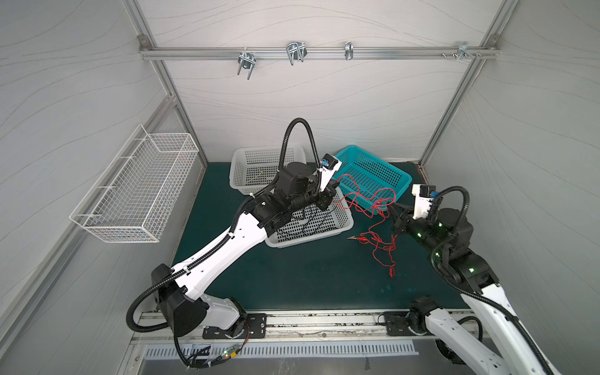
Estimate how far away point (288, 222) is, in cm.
51.9
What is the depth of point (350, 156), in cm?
119.5
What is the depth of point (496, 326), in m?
0.433
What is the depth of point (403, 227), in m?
0.602
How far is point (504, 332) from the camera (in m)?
0.422
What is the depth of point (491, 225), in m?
0.661
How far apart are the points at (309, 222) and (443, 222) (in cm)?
58.7
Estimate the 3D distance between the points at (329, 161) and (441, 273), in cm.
35.0
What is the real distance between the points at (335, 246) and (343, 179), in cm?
36.9
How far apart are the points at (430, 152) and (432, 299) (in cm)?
77.4
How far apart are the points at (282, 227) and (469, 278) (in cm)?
40.2
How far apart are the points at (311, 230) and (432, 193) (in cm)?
53.5
